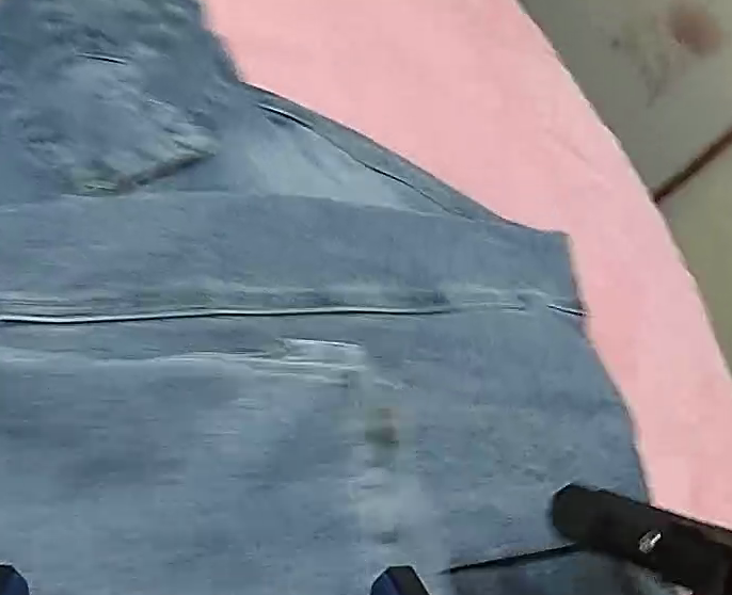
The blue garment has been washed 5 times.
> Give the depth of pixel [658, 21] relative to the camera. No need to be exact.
1.28 m
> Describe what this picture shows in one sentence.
A blue denim garment lies on a pink surface above a tiled floor, with dark gripper parts showing along the bottom and right edges.
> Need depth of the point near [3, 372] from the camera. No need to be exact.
0.20 m
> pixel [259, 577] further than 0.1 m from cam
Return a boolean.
true
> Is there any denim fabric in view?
Yes, there is.
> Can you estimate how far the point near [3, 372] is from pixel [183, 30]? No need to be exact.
0.23 m
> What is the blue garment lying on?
A pink surface.
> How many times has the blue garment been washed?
It has been washed 5 times.
